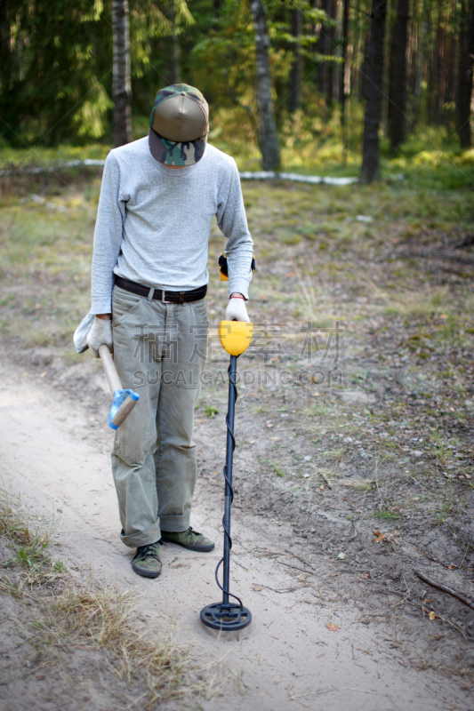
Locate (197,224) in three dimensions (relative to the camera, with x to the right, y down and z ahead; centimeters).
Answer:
(-19, -65, 256)

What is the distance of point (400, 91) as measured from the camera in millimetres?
14586

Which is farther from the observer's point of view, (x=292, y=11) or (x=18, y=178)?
(x=292, y=11)

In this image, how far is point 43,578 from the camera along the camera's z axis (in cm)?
250

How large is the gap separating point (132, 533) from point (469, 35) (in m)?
15.1

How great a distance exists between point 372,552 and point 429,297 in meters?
4.29

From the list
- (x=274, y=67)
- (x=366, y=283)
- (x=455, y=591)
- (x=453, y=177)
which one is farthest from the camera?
(x=274, y=67)

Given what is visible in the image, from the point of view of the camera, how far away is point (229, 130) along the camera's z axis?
583 inches

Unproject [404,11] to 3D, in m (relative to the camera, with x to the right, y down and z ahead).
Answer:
(4.45, -9.15, 13.85)

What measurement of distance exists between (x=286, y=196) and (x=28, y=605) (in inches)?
391

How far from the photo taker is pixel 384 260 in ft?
26.1

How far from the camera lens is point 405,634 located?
2.47 meters

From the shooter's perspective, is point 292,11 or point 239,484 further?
point 292,11

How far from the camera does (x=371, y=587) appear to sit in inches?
108

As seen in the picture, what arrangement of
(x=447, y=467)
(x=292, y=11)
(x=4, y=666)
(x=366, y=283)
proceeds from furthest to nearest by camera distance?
(x=292, y=11)
(x=366, y=283)
(x=447, y=467)
(x=4, y=666)

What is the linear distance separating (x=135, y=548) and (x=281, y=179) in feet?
35.5

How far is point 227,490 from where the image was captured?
8.04 feet

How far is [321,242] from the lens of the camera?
8.74 meters

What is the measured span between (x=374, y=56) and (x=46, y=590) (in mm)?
11694

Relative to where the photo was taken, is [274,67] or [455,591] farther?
[274,67]

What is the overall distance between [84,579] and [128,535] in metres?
0.29

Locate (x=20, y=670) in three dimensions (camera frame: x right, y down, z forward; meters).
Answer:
(-0.83, 1.21, 2.00)

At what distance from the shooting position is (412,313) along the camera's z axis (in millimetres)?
6164
